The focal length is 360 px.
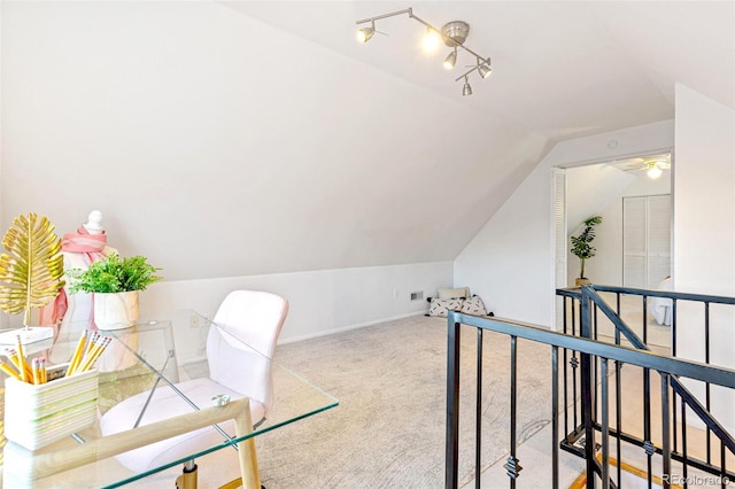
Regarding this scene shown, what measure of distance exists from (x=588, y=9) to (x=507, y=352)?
2840mm

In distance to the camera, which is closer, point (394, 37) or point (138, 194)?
point (394, 37)

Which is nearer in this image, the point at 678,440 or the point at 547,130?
the point at 678,440

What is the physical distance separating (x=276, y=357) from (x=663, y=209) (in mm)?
6983

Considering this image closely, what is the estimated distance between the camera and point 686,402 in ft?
4.59

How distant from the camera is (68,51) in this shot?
176 centimetres

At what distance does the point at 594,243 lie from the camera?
7.33 m

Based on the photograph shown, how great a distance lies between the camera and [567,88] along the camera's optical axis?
281 cm

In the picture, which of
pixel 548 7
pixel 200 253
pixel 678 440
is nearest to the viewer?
pixel 548 7

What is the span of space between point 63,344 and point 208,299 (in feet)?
5.89

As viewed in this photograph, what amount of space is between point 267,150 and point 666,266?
6938 millimetres

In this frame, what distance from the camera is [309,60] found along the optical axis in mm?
2242

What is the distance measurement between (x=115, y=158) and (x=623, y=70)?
11.2 feet

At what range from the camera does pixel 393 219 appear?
4113mm

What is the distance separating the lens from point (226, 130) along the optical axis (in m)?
2.40

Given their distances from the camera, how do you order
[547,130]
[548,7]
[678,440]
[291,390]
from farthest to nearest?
[547,130], [678,440], [548,7], [291,390]

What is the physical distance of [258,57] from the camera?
2125 millimetres

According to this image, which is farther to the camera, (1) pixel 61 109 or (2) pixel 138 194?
(2) pixel 138 194

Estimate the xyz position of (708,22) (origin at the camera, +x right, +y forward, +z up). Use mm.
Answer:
(1266, 1345, 826)

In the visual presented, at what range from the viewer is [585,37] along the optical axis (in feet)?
6.82

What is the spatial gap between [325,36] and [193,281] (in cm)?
238

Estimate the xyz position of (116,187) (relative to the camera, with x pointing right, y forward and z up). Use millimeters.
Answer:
(-1658, 2391, 376)

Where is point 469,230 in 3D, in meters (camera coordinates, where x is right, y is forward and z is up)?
(1.45, 5.14, 0.20)
